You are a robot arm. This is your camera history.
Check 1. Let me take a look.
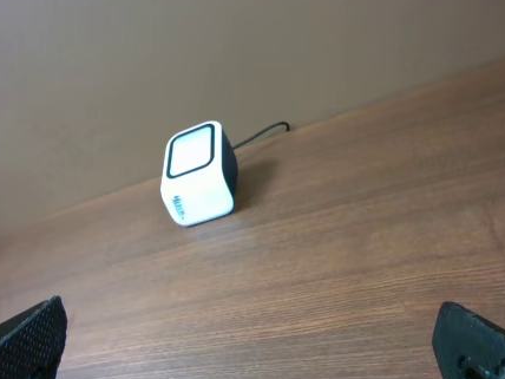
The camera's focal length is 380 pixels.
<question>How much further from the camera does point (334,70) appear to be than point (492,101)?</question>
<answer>12 cm.</answer>
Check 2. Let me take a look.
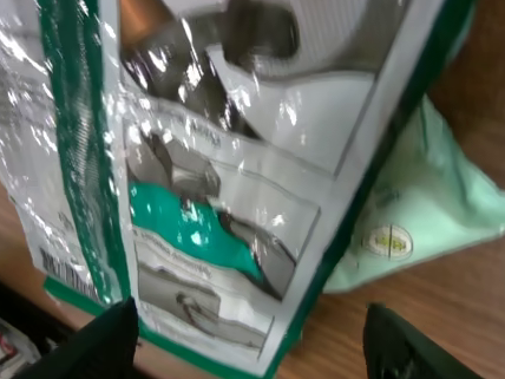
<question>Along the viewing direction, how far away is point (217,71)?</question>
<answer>The depth is 7 cm.</answer>
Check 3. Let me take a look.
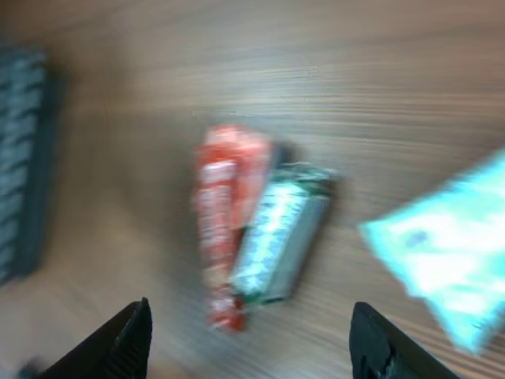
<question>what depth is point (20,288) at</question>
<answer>Roughly 57 cm from the viewpoint.</answer>
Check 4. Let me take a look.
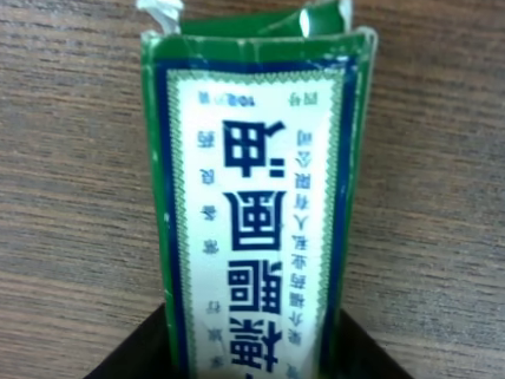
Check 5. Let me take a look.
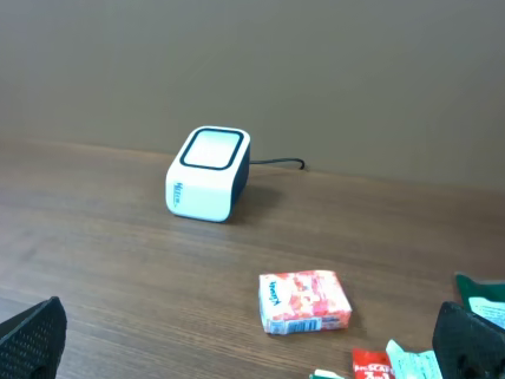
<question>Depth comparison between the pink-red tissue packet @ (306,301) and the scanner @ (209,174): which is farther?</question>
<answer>Farther: the scanner</answer>
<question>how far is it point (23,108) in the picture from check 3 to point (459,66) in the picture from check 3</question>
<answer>~52 cm</answer>
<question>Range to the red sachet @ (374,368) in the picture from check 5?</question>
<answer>Maybe 29 cm.</answer>
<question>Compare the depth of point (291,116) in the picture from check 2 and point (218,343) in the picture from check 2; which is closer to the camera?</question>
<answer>Point (291,116) in the picture from check 2, by the look of it.</answer>
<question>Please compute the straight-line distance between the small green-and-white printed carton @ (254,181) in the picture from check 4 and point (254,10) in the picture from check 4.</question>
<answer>Around 4 cm, point to point.</answer>
